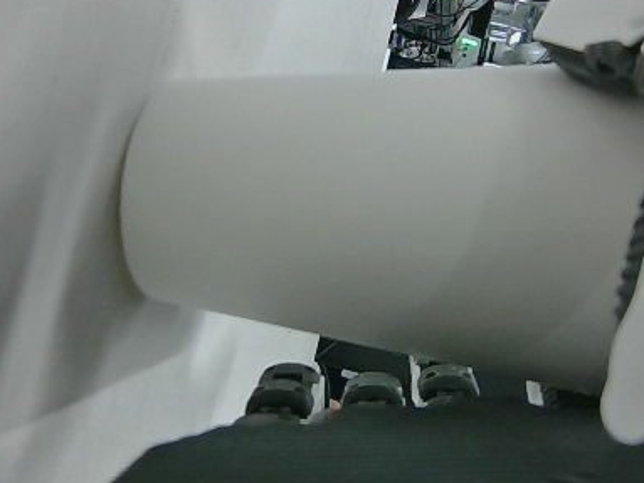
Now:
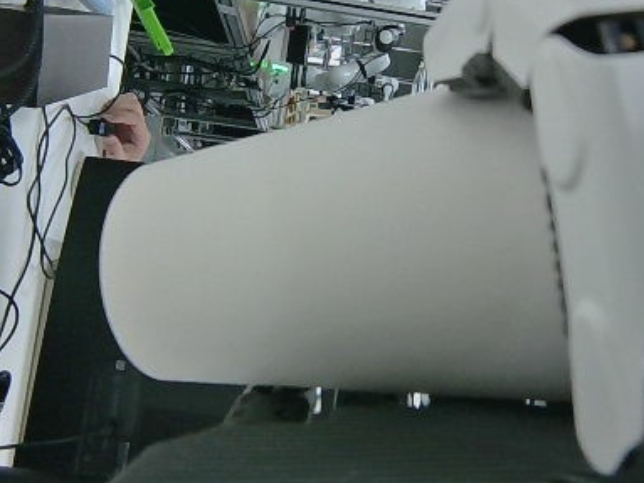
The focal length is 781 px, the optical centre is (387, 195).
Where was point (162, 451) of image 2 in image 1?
on the gripper
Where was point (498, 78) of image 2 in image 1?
moved
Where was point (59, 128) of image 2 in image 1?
hidden
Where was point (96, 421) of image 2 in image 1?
hidden
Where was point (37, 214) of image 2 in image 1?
hidden
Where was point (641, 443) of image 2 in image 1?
on the gripper
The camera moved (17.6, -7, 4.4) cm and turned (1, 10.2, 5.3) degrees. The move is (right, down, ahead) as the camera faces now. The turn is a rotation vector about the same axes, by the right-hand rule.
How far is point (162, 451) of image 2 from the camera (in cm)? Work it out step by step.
Same point in image 1: it moves with the camera, so can't triangulate
Depth by eye ≈ 12.1 cm
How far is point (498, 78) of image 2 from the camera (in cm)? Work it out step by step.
Same point in image 1: it moved, so can't triangulate
Depth by eye ≈ 13.7 cm
